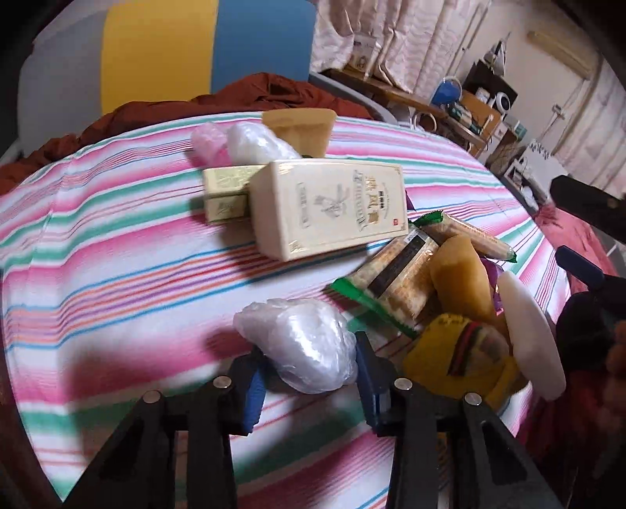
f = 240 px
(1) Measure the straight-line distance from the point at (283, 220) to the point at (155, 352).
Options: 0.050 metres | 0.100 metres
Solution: 0.100 metres
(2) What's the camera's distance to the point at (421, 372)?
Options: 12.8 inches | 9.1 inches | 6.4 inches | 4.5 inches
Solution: 4.5 inches
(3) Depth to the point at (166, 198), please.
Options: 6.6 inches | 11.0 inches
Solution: 6.6 inches
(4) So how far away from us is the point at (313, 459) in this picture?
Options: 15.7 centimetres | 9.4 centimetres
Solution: 9.4 centimetres
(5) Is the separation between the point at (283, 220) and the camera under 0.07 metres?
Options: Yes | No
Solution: No
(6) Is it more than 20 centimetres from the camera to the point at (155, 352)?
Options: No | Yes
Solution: No
